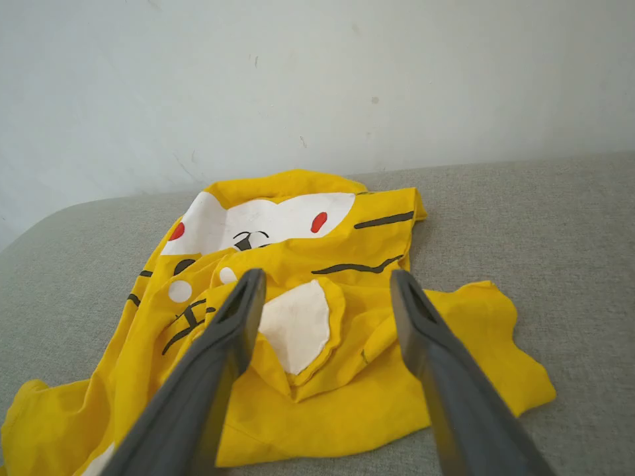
[INFO] sensor-to-point <600, 318> distance (meters): 0.187
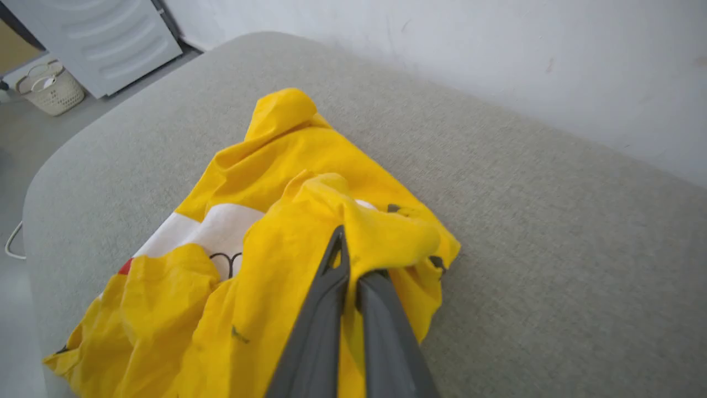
[INFO] sensor-to-basket located at <49, 88> distance (meters): 1.257
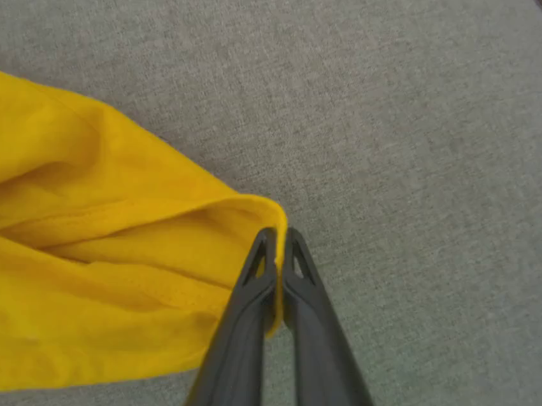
[INFO] sensor-to-garment located at <33, 236> distance (meters): 0.130
